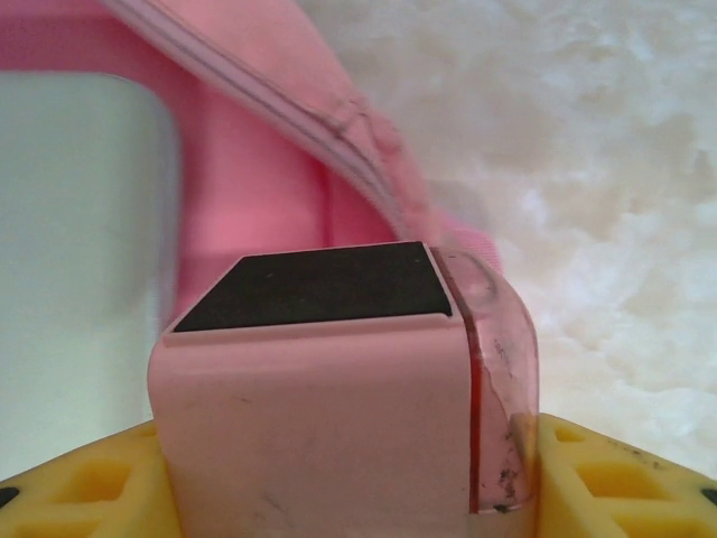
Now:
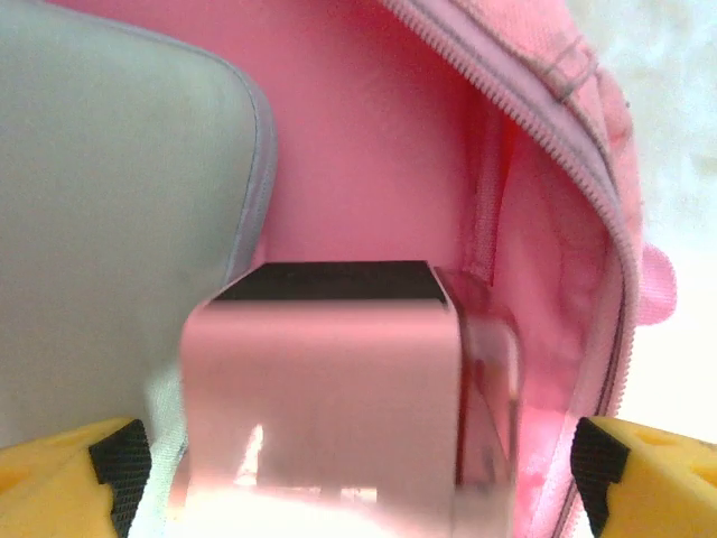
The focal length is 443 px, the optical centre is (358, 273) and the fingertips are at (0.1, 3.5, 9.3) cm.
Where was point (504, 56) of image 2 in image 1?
[299, 113]
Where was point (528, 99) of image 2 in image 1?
[317, 138]
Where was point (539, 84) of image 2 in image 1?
[324, 128]
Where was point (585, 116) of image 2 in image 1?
[355, 144]
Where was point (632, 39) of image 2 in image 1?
[414, 77]
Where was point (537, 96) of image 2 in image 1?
[323, 136]
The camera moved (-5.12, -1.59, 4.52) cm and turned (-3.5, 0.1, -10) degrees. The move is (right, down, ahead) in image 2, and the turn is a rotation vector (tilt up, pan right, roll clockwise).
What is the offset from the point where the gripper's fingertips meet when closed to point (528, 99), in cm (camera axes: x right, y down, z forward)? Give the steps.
Same point in image 1: (317, 138)
Lens distortion: small
With the camera's turn undone = (317, 138) rotated by (3.5, -0.1, 10) degrees = (342, 103)
Shift in x = 342 - 528 = -186 px
Pixels from centre = 342 - 358 = -16 px
Depth = (focal length * move right - pixels from centre * move ahead) / shift = (443 * (-5.12) - (-16) * 4.52) / (-186) = (-2268.16 - (-72.32)) / (-186) = -2195.84 / (-186) = 11.8 cm
Right of the camera = (x - centre x) * depth / focal length = (528 - 358) * 11.8 / 443 = 4.5 cm
Down from the camera = (y - centre y) * depth / focal length = (99 - 273) * 11.8 / 443 = -4.6 cm
Offset = (right, down, depth) - fingertips = (4.5, -4.6, 11.8) - (0.1, 3.5, 9.3) = (4.4, -8.1, 2.5) cm
If I closed now, would that point be between the fingertips? no
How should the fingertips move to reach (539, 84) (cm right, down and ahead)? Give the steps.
Same point in image 1: (324, 128)
Lens distortion: small
With the camera's turn undone = (324, 128) rotated by (3.5, -0.1, 10) degrees = (351, 94)
Shift in x = 351 - 539 = -188 px
Pixels from centre = 351 - 358 = -7 px
Depth = (focal length * move right - pixels from centre * move ahead) / shift = (443 * (-5.12) - (-7) * 4.52) / (-188) = (-2268.16 - (-31.64)) / (-188) = -2236.52 / (-188) = 11.9 cm
Right of the camera = (x - centre x) * depth / focal length = (539 - 358) * 11.9 / 443 = 4.9 cm
Down from the camera = (y - centre y) * depth / focal length = (84 - 273) * 11.9 / 443 = -5.1 cm
Offset = (right, down, depth) - fingertips = (4.9, -5.1, 11.9) - (0.1, 3.5, 9.3) = (4.8, -8.6, 2.6) cm
If I closed now, would that point be between the fingertips? no
